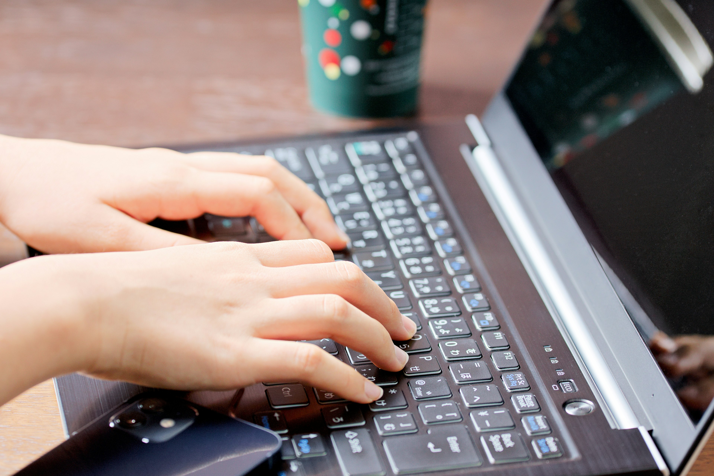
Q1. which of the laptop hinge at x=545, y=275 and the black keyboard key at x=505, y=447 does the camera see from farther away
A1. laptop hinge

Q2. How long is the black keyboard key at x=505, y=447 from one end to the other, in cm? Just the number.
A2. 1.6

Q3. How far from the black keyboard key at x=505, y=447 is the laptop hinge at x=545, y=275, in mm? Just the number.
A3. 95

